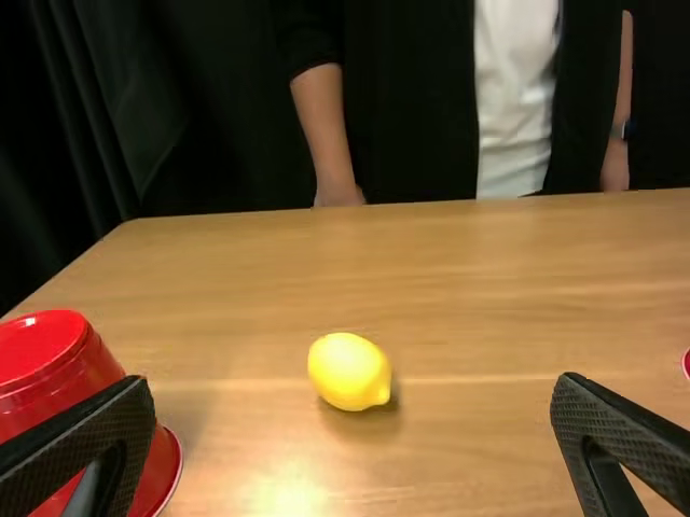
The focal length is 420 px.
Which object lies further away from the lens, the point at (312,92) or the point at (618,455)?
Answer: The point at (312,92).
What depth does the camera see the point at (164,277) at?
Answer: 48.4 cm.
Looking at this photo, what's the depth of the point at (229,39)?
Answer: 59.6 cm.
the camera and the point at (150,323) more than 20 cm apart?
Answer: Yes.
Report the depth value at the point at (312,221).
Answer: 58.7 cm.
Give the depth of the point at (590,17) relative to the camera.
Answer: 52.9 cm.
